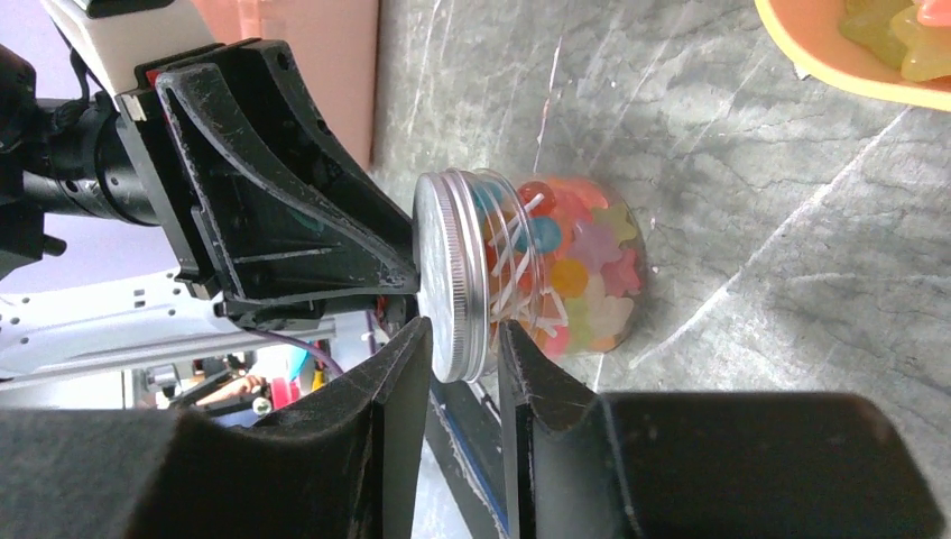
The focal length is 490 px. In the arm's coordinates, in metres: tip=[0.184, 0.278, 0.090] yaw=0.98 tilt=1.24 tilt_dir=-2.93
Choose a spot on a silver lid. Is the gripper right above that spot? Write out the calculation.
Silver lid: pixel (446, 235)
Going straight down, the gripper lands at: (659, 303)
Gap right in the image ≈ -0.016 m
Gap up in the image ≈ 0.027 m
Image right, in the arm's axes = (cos(yaw), sin(yaw)) = (cos(0.98), sin(0.98)) = (0.557, 0.830)
Image up, in the arm's axes = (-sin(yaw), cos(yaw)) = (-0.830, 0.557)
Move = gap right × image right + gap up × image up = -0.016 × (0.557, 0.830) + 0.027 × (-0.830, 0.557) = (-0.031, 0.002) m
Target = tip + move = (0.184, 0.278) + (-0.031, 0.002) = (0.153, 0.280) m
Distance to move = √((-0.031)² + 0.002²) = 0.031 m
Lined up (within 0.02 m)? 0.031 ≥ 0.02, so no
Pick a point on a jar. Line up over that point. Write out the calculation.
Jar: pixel (529, 246)
Going straight down, the gripper lands at: (659, 303)
Gap right in the image ≈ -0.009 m
Gap up in the image ≈ 0.023 m
Image right, in the arm's axes = (cos(yaw), sin(yaw)) = (cos(0.98), sin(0.98)) = (0.557, 0.830)
Image up, in the arm's axes = (-sin(yaw), cos(yaw)) = (-0.830, 0.557)
Move = gap right × image right + gap up × image up = -0.009 × (0.557, 0.830) + 0.023 × (-0.830, 0.557) = (-0.024, 0.005) m
Target = tip + move = (0.184, 0.278) + (-0.024, 0.005) = (0.160, 0.283) m
Distance to move = √((-0.024)² + 0.005²) = 0.025 m
Lined up before moving (within 0.02 m)? 0.025 ≥ 0.02, so no
